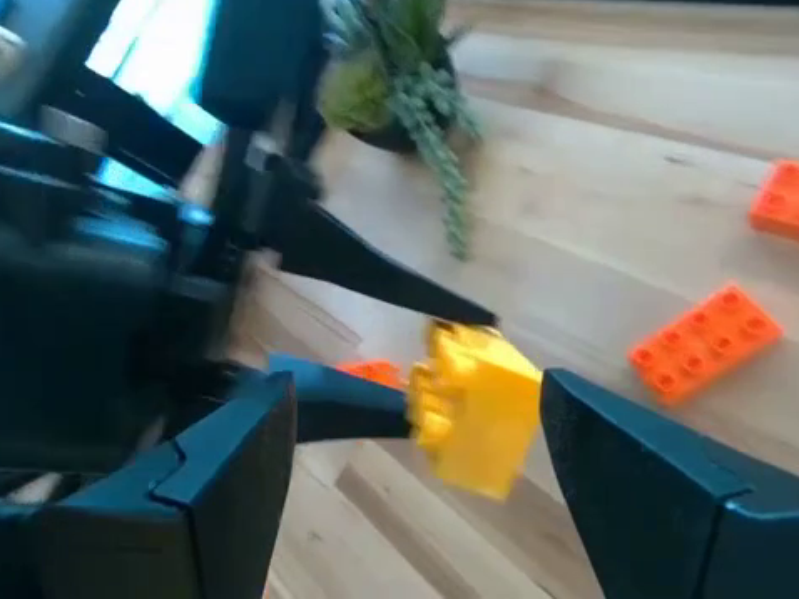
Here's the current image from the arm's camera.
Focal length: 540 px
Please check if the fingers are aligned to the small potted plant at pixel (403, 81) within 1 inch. no
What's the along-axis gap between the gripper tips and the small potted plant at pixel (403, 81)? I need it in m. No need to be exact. Something like 0.32 metres.
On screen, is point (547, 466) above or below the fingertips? Point (547, 466) appears below the fingertips in the frame.
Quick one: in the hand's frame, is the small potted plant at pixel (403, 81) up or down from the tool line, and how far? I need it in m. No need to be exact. The gripper should go 0.07 metres up.
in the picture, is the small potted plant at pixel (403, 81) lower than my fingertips No.
